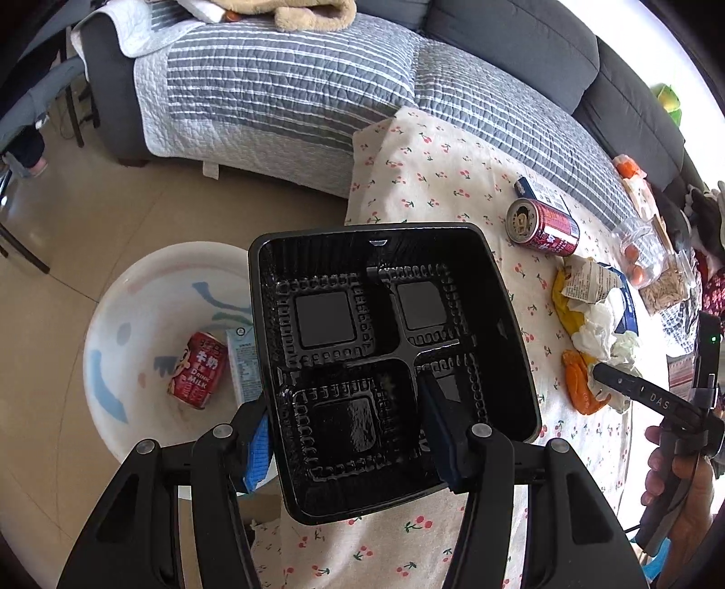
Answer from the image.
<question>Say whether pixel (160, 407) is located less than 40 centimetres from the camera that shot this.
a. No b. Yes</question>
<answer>b. Yes</answer>
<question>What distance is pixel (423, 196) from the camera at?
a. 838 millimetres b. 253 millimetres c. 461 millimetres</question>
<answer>b. 253 millimetres</answer>
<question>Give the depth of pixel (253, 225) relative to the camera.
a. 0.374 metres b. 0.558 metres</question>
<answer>b. 0.558 metres</answer>
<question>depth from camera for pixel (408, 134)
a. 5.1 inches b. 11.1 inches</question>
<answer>b. 11.1 inches</answer>
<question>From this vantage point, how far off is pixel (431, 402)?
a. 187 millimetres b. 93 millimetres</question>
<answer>b. 93 millimetres</answer>
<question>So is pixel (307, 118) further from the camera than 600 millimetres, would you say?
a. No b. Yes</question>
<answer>a. No</answer>
